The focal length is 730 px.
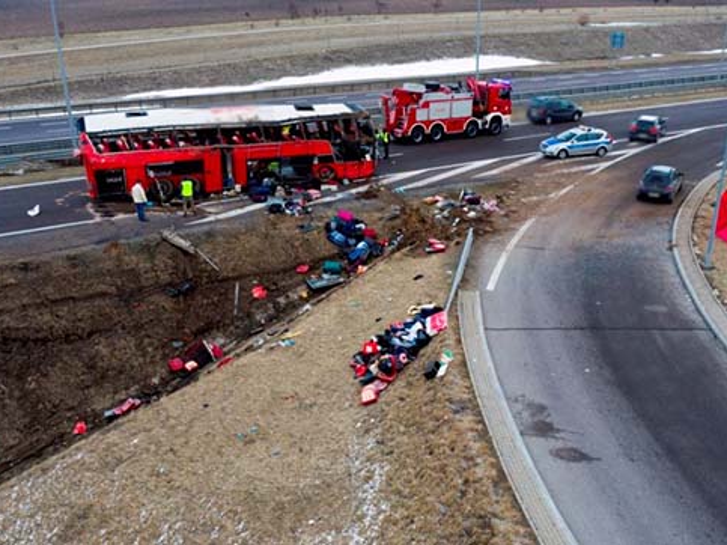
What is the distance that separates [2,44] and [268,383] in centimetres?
6888

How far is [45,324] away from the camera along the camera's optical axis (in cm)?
2022

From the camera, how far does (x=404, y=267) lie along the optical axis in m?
22.7

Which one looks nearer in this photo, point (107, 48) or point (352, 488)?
point (352, 488)

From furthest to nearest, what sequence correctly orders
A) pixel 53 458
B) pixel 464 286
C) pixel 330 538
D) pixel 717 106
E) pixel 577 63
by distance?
1. pixel 577 63
2. pixel 717 106
3. pixel 464 286
4. pixel 53 458
5. pixel 330 538

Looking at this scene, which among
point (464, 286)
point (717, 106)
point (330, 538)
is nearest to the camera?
point (330, 538)

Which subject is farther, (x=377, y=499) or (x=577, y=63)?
(x=577, y=63)

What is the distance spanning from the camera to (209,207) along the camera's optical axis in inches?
1063

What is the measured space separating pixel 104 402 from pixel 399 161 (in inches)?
743

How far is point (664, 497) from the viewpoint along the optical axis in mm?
11957

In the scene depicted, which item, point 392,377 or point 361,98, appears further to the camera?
point 361,98

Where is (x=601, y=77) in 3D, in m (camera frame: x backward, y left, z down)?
(-59.06, -19.52, -16.00)

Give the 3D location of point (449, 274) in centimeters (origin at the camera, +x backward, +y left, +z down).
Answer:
(-2148, -254, 7)

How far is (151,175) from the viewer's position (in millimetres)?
26605

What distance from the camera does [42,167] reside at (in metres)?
32.3

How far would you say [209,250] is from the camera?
2369 centimetres

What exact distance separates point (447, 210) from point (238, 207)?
7679 mm

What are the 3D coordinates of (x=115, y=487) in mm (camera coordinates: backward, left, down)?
(-14344, 4784, 4140)

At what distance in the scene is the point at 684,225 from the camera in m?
25.4

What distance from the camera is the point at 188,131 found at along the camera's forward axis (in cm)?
2793

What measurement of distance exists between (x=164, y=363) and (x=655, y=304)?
43.9 ft

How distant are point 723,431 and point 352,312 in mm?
9921

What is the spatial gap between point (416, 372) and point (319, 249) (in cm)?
907
